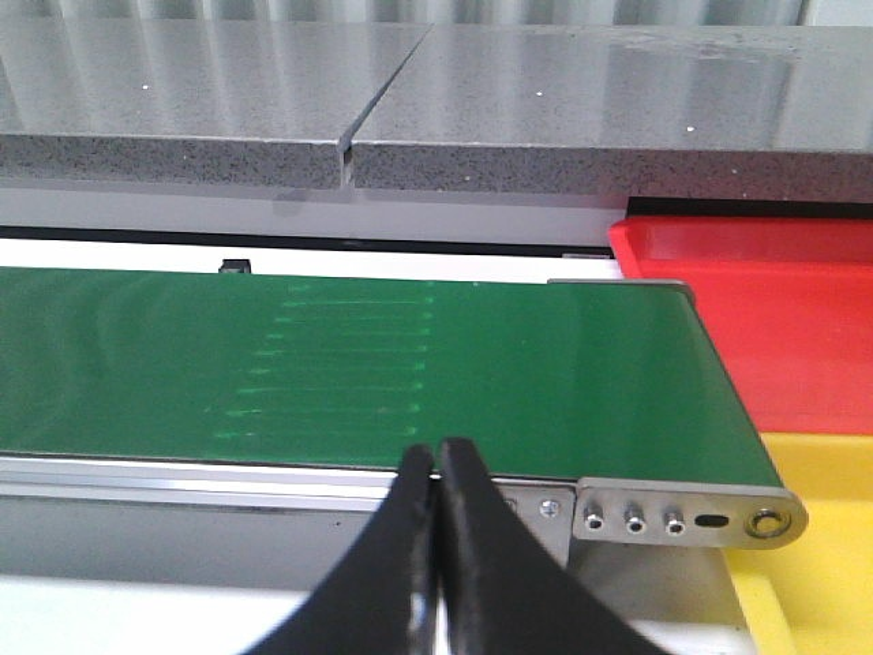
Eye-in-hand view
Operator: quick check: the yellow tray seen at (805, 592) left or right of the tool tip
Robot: right
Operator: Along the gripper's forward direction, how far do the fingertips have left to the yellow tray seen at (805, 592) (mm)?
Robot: 127
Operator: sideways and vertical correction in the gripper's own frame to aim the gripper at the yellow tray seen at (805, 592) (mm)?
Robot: right by 152, then down by 138
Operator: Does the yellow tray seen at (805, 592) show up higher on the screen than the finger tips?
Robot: no
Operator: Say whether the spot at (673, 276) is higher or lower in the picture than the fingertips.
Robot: higher
